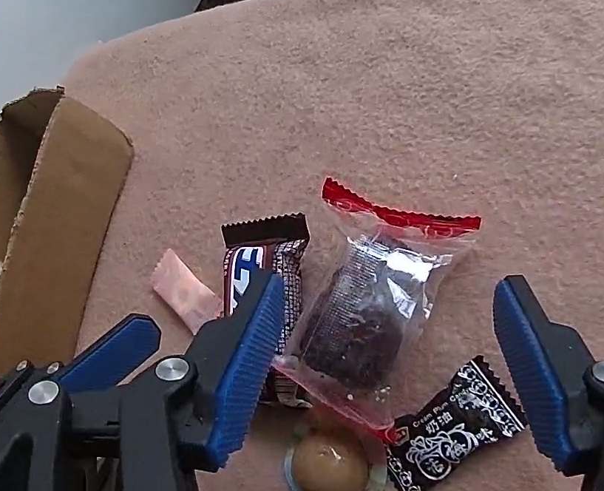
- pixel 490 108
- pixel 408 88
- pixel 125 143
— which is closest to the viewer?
pixel 490 108

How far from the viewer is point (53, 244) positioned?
23.2 cm

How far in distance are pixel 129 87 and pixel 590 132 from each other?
0.299 meters

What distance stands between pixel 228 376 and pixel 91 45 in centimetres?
48.8

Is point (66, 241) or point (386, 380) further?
point (66, 241)

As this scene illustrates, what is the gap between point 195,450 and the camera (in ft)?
0.240

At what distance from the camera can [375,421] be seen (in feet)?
0.425

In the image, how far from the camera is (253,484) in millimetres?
167

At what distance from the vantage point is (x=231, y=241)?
7.44 inches

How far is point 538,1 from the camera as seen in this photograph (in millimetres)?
152

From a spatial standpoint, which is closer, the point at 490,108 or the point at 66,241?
the point at 490,108

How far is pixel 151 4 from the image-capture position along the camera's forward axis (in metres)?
0.496

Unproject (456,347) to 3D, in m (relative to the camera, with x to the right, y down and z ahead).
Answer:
(0.049, 0.035, 0.142)

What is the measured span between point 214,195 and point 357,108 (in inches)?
3.22

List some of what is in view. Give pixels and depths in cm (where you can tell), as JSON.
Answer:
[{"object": "clear dark-snack packet", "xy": [374, 297]}, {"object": "black candy", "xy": [455, 427], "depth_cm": 12.7}]

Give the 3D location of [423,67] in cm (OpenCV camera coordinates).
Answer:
(5.0, -7.4, 17.5)

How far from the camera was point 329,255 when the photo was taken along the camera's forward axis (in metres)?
0.177

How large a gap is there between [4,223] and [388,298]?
0.356 m
